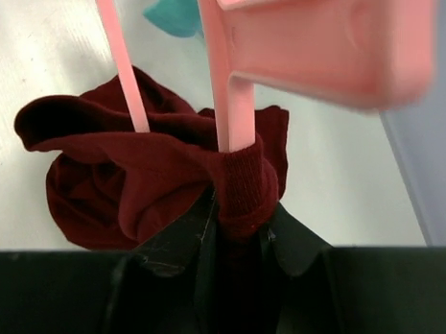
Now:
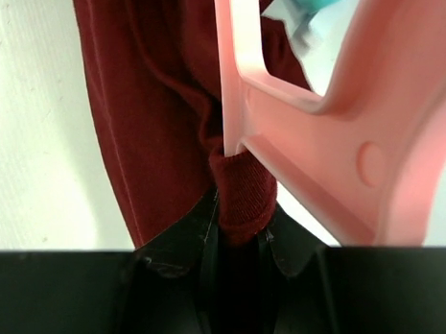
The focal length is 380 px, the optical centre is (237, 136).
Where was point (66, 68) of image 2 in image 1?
[3, 135]
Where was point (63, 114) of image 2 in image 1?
[5, 179]
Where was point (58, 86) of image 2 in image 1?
out of view
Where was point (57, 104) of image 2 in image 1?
out of view
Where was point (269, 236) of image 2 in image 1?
on the gripper
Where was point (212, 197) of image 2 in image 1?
on the gripper
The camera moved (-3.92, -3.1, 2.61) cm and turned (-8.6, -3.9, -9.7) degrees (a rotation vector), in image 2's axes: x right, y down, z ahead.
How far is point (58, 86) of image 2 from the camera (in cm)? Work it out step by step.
In image 1: out of view, so can't triangulate
Depth ≈ 36.9 cm
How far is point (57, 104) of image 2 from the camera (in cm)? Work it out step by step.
In image 1: out of view, so can't triangulate
Depth ≈ 37.0 cm
